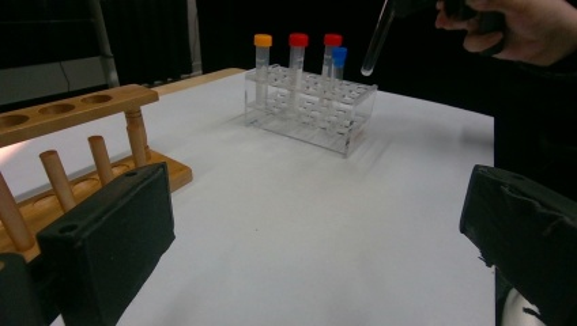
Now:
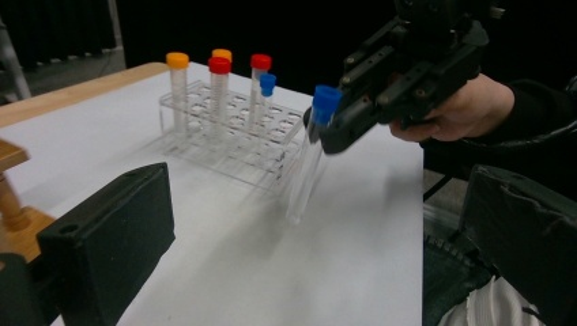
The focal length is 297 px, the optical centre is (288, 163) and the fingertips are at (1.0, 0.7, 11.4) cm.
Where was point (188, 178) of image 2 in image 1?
[265, 146]
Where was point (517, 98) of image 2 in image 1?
out of view
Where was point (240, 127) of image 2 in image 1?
[314, 92]
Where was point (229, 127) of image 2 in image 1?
[304, 93]
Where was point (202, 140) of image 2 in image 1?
[279, 112]
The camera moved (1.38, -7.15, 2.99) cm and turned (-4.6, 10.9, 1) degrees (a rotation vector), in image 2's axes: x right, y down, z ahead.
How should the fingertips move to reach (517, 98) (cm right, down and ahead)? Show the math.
In image 1: out of view, so can't triangulate
Depth by eye ≈ 27.0 cm
Right of the camera ≈ 21.1 cm
Down from the camera ≈ -6.0 cm
From the fingertips = (right, down, depth) − fingertips = (21.1, -6.0, 27.0) − (1.0, 0.7, 11.4) = (20.1, -6.7, 15.6) cm
Between the fingers? no
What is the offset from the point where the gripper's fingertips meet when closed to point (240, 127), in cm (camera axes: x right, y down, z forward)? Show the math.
In image 1: (314, 92)
Lens distortion: small
Corrected for the turn = (314, 92) rotated by (4.6, -10.9, -1) degrees = (256, 66)
Parallax in y = 66 − 127 = -61 px
Pixels from centre = 66 − 163 = -97 px
Depth = (focal length × move down − pixels from centre × move ahead) / parallax = (297 × (-7.15) − (-97) × 2.99) / (-61) = (-2123.55 − (-290.03)) / (-61) = -1833.52 / (-61) = 30.1 cm
Right of the camera = (x − centre x) × depth / focal length = (240 − 288) × 30.1 / 297 = -4.9 cm
Down from the camera = (y − centre y) × depth / focal length = (127 − 163) × 30.1 / 297 = -3.6 cm
From the fingertips = (right, down, depth) − fingertips = (-4.9, -3.6, 30.1) − (1.0, 0.7, 11.4) = (-5.9, -4.3, 18.7) cm
Between the fingers? no
